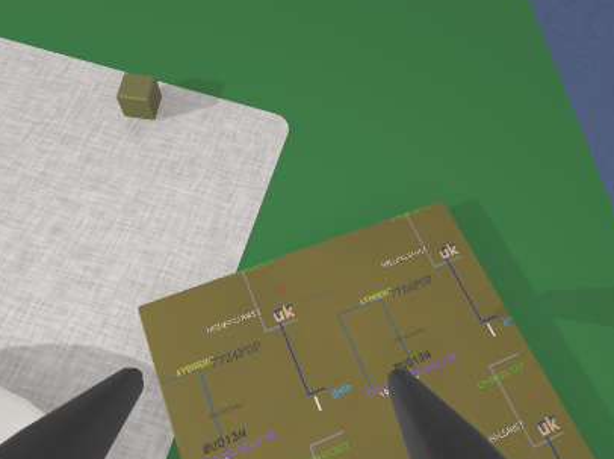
Depth aside, aligning with the book at (325, 417) needs a move of 2 centimeters to the right and 5 centimeters down.
For the jaws to point directly at the block at (139, 95), the camera frame direction is up.
To face the surface at (150, 393) head-on, the hand should translate 6 centimeters to the left and 4 centimeters down.
For pointing at the surface at (96, 160), the required shift in the wrist image is up.
